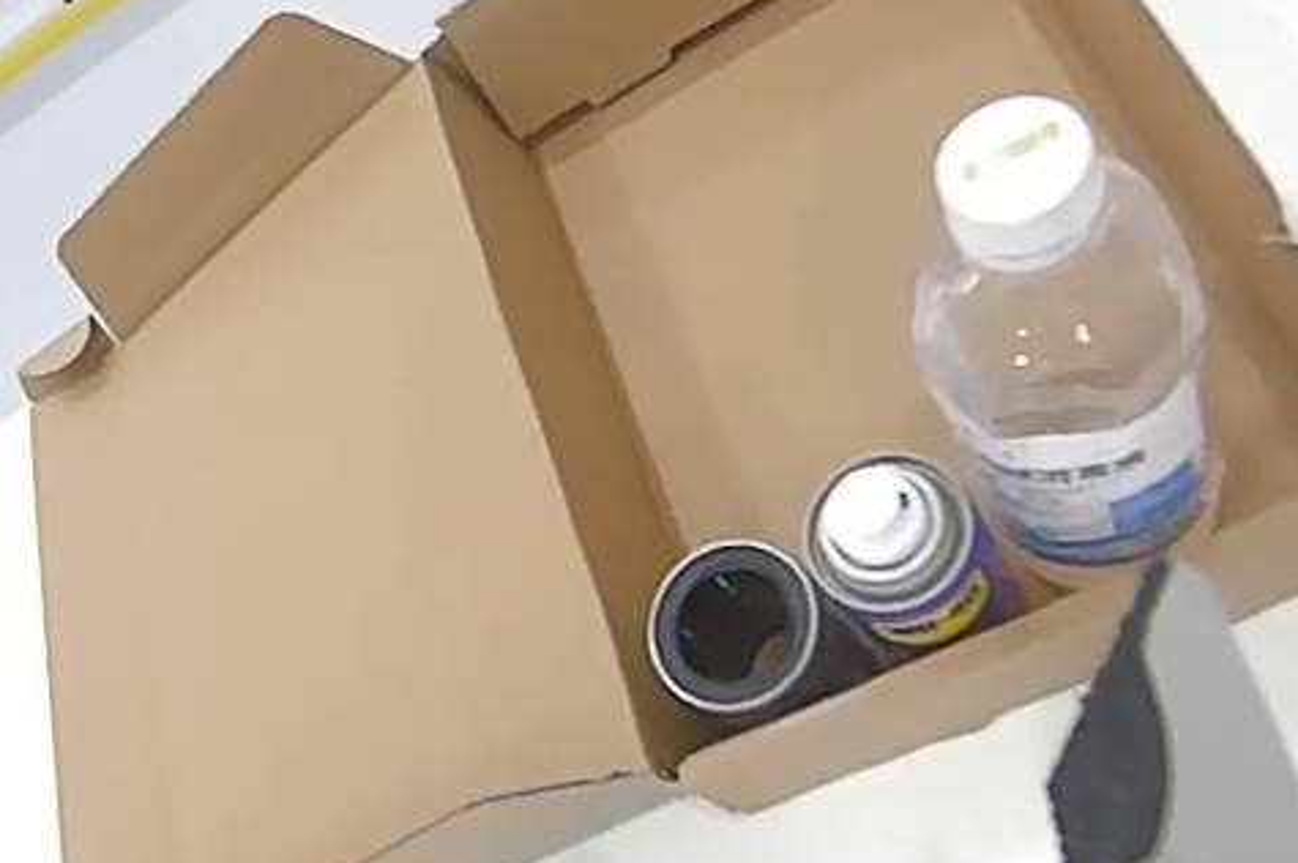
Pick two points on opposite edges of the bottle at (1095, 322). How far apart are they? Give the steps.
Real span ≈ 6.0 cm
Edges: (924, 380), (1199, 288)
Apparent span = √((1199 - 924)² + (380 - 288)²) = 290 px
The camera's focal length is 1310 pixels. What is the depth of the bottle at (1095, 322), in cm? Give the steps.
Distance from the camera = focal length × real span / apparent span = 1310 × 6.0 / 290 = 27.1 cm
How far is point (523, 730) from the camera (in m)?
0.407
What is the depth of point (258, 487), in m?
0.519
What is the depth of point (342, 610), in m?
0.471
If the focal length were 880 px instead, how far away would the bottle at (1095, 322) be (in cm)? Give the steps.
Distance from the camera = focal length × real span / apparent span = 880 × 6.0 / 290 = 18.2 cm
